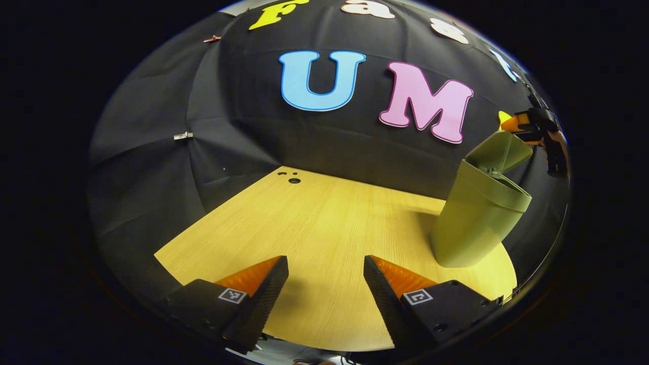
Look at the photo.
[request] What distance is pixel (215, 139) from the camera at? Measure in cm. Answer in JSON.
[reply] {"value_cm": 60.1}
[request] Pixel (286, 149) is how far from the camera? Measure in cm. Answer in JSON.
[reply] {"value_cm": 70.6}
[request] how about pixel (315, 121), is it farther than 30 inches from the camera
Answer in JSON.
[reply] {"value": false}
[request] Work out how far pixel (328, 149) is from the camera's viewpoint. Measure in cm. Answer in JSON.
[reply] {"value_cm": 66.5}
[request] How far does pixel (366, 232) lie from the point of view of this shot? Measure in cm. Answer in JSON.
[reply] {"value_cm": 45.3}
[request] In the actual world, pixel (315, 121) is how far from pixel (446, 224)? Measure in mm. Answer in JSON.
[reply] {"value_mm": 609}
